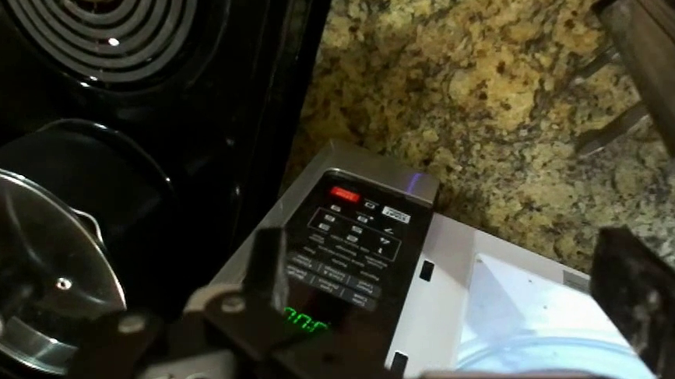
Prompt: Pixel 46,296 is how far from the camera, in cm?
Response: About 46.8 centimetres

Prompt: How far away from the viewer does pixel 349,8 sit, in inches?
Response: About 18.1 inches

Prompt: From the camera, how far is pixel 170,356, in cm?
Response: About 10.8 centimetres

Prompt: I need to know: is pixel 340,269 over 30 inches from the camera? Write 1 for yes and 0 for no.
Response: 0

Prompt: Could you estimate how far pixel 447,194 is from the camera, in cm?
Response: About 50.6 centimetres

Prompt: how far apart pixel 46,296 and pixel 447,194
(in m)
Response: About 0.349 metres

